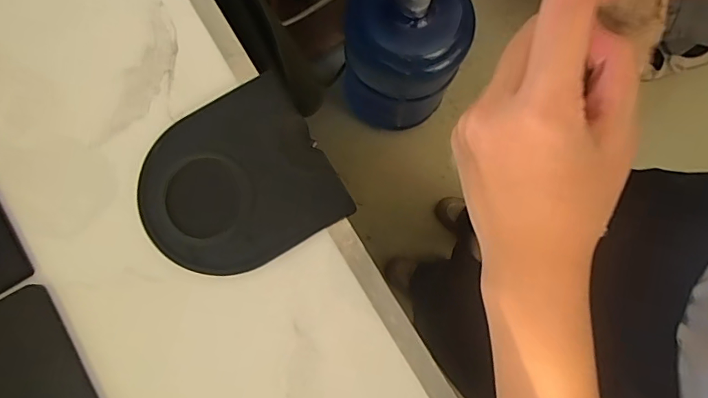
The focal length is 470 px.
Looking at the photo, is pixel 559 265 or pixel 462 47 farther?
pixel 462 47

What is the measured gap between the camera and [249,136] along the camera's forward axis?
0.354 meters

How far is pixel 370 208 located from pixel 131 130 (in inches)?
32.18

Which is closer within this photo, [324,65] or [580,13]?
[580,13]

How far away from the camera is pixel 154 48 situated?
0.372 meters

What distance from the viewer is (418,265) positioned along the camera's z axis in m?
1.105

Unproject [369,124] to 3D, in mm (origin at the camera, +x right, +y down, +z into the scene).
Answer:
(39, -187, 1176)

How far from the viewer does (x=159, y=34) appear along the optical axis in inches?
14.72

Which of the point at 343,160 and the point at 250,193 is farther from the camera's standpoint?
the point at 343,160

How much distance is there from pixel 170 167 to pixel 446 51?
0.677 m

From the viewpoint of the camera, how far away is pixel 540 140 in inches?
6.18

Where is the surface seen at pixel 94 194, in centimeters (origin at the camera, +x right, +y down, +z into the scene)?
(-19.5, -0.3, 35.3)

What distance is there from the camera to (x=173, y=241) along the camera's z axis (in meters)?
0.342

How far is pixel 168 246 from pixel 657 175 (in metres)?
0.466

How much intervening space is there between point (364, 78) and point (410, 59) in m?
0.110

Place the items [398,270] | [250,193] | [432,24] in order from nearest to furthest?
[250,193], [432,24], [398,270]

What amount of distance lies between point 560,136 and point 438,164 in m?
1.043

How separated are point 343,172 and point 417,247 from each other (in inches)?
10.09

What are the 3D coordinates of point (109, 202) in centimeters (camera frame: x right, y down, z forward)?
(-18.2, 0.2, 35.0)

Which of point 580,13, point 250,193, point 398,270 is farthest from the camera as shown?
point 398,270

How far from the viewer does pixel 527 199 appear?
0.172m

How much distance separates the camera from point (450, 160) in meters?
1.191

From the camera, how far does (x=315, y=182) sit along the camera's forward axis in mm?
353
